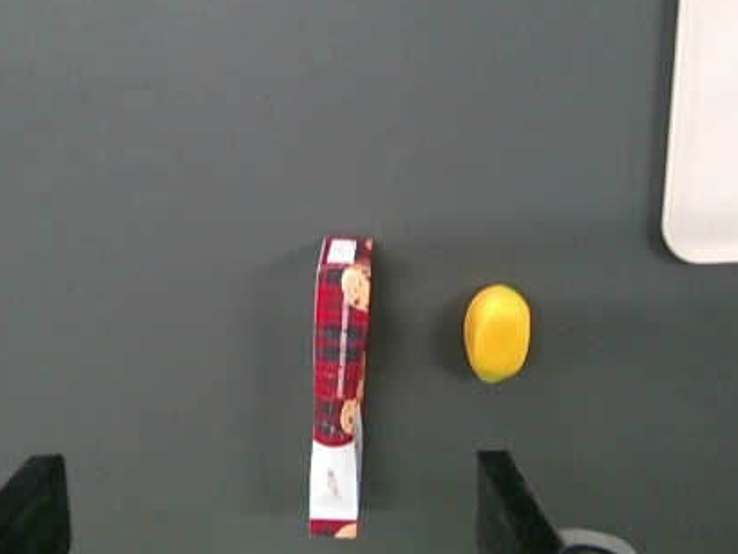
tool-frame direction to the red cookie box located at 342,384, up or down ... down
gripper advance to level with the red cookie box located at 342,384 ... 359 mm
